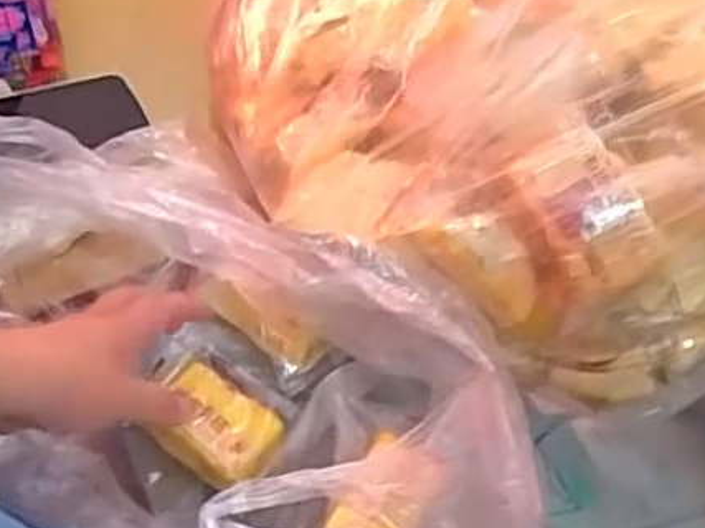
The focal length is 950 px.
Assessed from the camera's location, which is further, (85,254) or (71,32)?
(71,32)

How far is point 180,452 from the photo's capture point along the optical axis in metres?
0.58

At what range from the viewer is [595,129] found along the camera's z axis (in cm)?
52.8

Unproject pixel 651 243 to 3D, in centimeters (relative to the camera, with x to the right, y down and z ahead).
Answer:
(16.3, -1.1, 54.2)

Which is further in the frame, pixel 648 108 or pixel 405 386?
pixel 405 386

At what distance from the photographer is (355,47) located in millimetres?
561

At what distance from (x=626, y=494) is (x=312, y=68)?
0.57 m

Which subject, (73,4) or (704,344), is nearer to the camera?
(704,344)

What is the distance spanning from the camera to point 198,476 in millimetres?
581

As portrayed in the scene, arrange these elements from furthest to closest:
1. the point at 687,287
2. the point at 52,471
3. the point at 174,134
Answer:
the point at 174,134 → the point at 687,287 → the point at 52,471

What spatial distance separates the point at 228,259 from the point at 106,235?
6.27 inches

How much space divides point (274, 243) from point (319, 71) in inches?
4.26

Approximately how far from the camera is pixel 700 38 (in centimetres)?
58.3

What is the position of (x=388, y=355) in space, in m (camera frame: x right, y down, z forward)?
(0.023, 0.058, 0.609)

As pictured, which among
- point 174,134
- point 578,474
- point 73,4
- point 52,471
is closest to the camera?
point 52,471

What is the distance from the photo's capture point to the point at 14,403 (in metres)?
0.47

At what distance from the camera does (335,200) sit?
574 mm

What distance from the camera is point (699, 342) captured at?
1.952 ft

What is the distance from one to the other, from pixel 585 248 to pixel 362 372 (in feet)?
0.56

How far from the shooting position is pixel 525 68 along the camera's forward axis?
21.76 inches

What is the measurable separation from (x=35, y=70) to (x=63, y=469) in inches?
14.77

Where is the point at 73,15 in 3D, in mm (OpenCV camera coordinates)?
(-321, -286, 1075)

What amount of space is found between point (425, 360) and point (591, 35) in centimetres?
21.6
